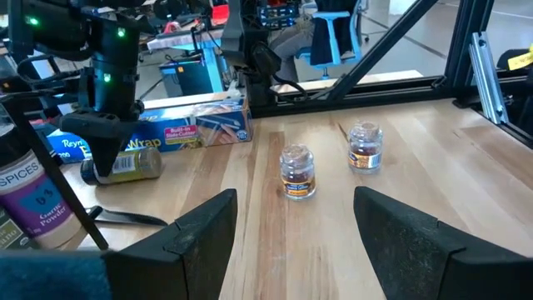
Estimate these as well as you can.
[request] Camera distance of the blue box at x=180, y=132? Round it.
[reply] 45 centimeters
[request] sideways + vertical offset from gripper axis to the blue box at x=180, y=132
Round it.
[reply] 16 centimeters to the left, then 7 centimeters down
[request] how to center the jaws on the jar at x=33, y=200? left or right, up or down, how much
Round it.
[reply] 21 centimeters to the left, then 6 centimeters down
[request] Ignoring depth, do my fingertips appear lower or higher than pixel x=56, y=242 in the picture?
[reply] higher
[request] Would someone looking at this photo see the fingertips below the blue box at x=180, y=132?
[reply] yes
